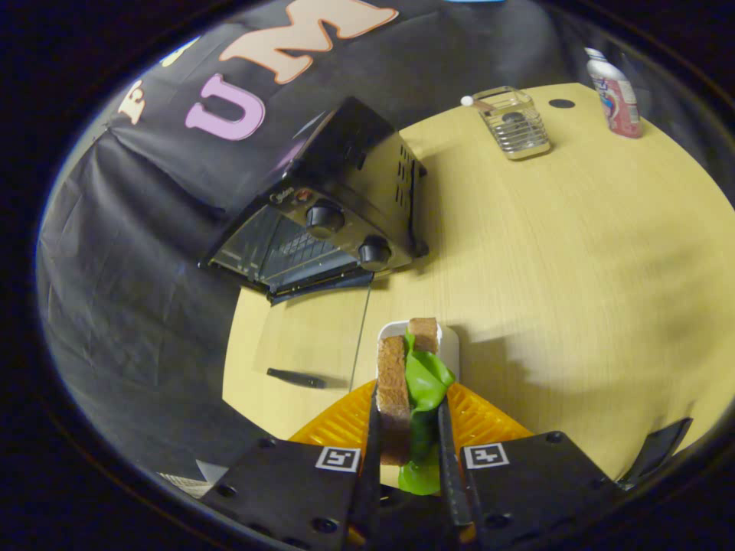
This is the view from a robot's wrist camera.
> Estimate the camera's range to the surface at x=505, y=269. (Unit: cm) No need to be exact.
Approximately 24 centimeters.
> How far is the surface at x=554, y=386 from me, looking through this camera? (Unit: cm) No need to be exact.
Approximately 16 centimeters.
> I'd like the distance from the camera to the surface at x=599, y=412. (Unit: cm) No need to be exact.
Approximately 11 centimeters.
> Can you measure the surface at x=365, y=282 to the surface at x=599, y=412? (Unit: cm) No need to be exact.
Approximately 32 centimeters.
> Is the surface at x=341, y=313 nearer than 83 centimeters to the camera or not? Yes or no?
Yes.
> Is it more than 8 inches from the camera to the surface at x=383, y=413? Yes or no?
No.
